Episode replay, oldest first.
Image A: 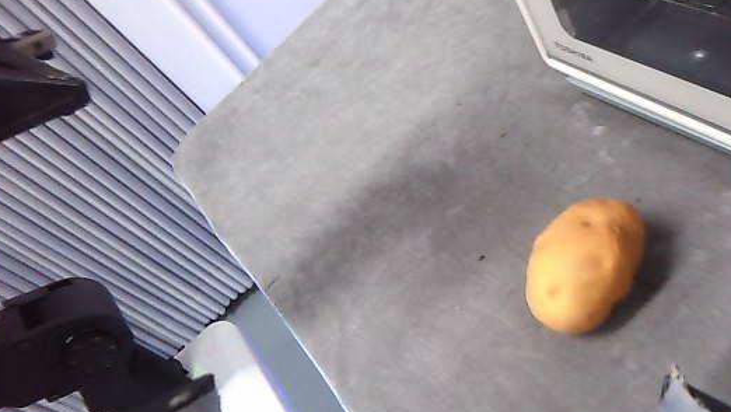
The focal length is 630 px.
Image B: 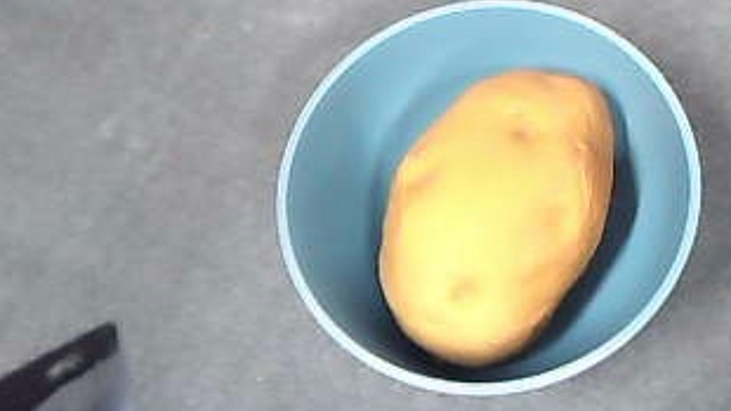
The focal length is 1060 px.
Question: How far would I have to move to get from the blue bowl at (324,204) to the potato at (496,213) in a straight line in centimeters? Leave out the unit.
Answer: 6.0

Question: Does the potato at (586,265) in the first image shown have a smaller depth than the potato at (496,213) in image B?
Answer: nope

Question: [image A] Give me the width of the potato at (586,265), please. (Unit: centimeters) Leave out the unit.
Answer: 6.6

